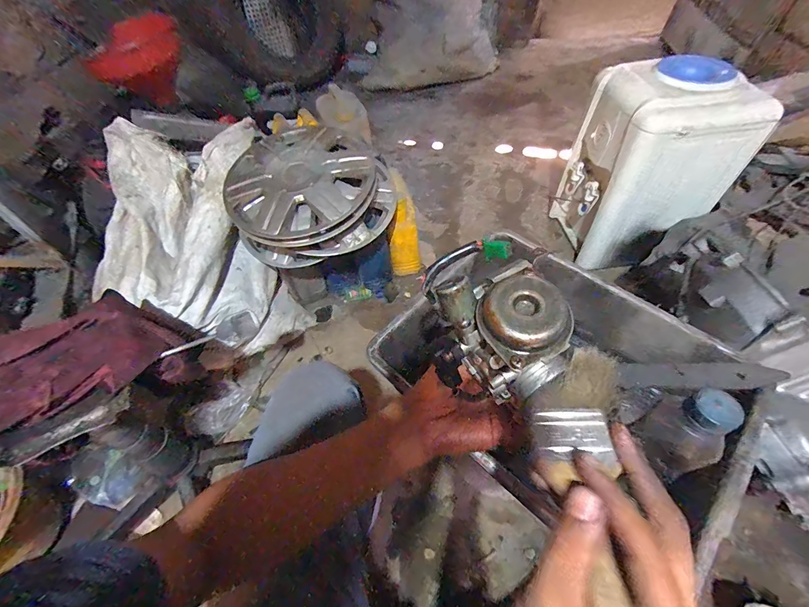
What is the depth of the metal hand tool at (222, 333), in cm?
58.0
